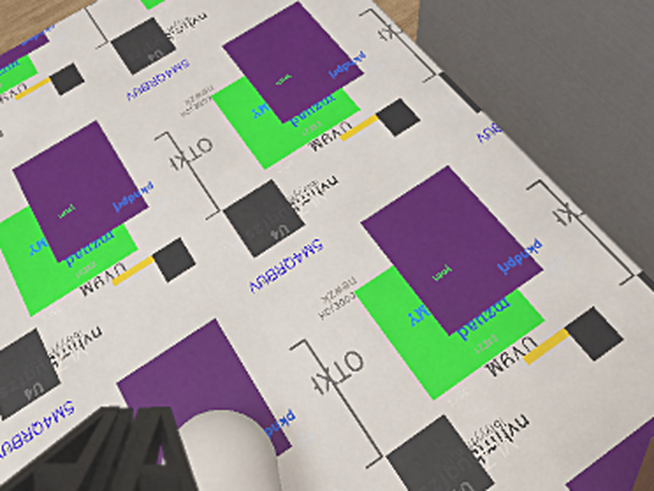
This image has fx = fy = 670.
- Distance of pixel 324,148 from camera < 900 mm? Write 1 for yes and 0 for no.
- 1
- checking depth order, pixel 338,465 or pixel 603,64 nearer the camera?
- pixel 338,465
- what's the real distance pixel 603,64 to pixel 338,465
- 404 mm
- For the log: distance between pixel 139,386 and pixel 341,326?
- 115 mm
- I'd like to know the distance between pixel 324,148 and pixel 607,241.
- 167 mm
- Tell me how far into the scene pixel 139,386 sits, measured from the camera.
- 365 mm
